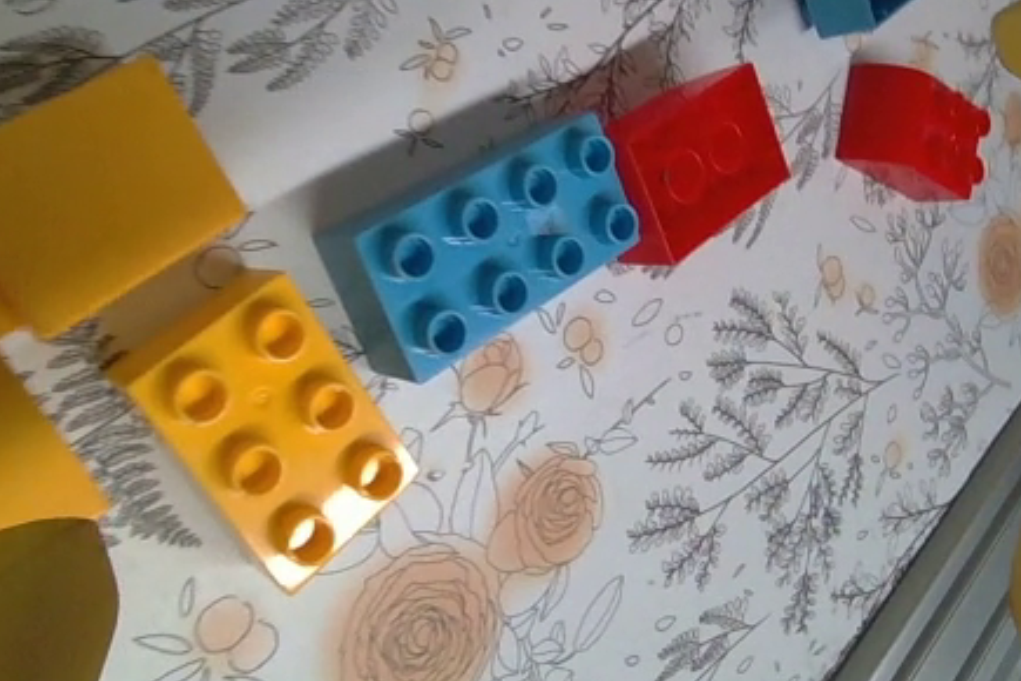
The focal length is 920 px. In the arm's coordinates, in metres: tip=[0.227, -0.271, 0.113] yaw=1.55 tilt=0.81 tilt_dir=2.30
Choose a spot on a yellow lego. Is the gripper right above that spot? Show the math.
Yellow lego: pixel (271, 416)
Spot straight below the gripper: (283, 446)
Gap right in the image ≈ -0.002 m
Gap up in the image ≈ 0.005 m
Image right, in the arm's axes = (cos(yaw), sin(yaw)) = (cos(1.55), sin(1.55)) = (0.021, 1.000)
Image up, in the arm's axes = (-sin(yaw), cos(yaw)) = (-1.000, 0.021)
Move = gap right · image right + gap up · image up = -0.002 · (0.021, 1.000) + 0.005 · (-1.000, 0.021) = (-0.005, -0.002) m
Goal = tip + move = (0.227, -0.271) + (-0.005, -0.002) = (0.222, -0.273) m
Distance to move = √((-0.005)² + (-0.002)²) = 0.005 m
Lined up (within 0.02 m)? 0.005 < 0.02, so yes
